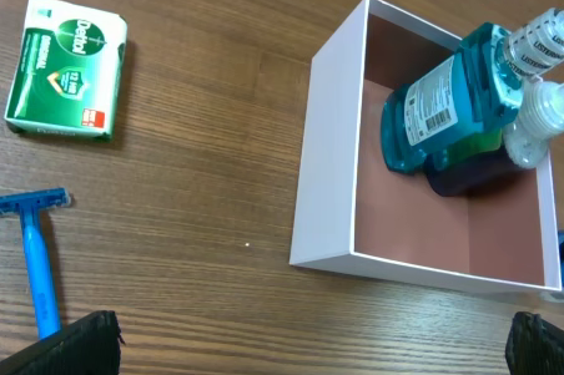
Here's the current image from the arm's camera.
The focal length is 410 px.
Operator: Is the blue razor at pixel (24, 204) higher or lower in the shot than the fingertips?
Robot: higher
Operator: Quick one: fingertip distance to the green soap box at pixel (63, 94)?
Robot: 23.3 cm
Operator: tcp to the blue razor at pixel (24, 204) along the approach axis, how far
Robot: 13.6 cm
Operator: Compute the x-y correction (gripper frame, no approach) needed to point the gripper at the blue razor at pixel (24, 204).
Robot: 17.0 cm to the left, 4.0 cm down
